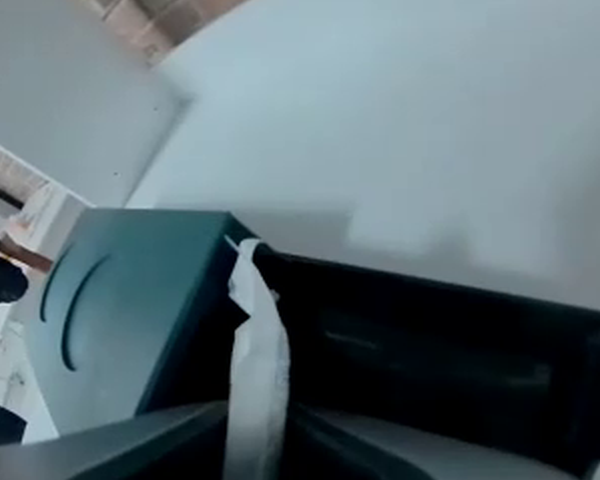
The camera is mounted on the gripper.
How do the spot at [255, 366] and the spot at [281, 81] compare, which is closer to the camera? spot at [255, 366]
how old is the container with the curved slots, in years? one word Unknown
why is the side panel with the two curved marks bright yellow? It isn't yellow, it's dark teal
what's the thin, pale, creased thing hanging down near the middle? A white strip, looks like paper or tissue
